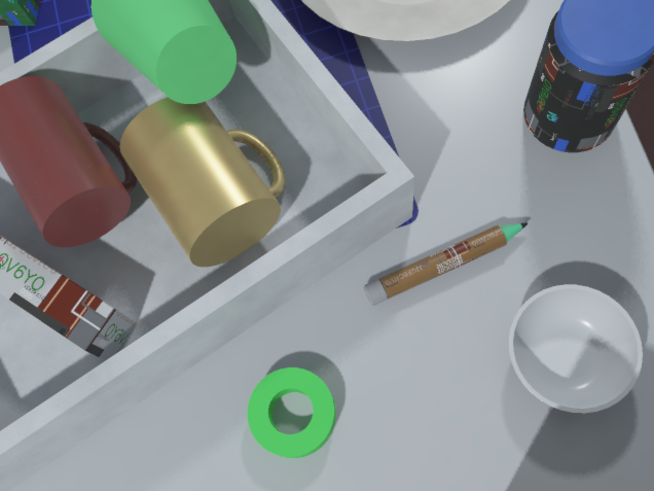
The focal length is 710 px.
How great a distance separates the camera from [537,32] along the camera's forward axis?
606 mm

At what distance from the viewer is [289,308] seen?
544mm

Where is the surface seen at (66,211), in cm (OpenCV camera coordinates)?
(-18.3, -2.4, 49.9)

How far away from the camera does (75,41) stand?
0.553 meters

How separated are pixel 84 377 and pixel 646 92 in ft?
4.710

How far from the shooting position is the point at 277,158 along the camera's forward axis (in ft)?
1.889

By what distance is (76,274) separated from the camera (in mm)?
566

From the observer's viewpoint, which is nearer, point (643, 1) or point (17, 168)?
point (643, 1)

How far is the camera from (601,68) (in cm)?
45.7

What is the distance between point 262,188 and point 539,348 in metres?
0.231

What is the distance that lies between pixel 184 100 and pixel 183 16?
5.8 centimetres

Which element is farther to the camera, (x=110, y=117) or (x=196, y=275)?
(x=110, y=117)

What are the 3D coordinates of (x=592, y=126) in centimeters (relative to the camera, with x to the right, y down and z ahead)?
(19.5, -8.7, 52.0)

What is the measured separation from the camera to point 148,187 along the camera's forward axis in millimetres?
518

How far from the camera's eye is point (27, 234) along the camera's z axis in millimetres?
582

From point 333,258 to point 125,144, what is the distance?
0.175 metres
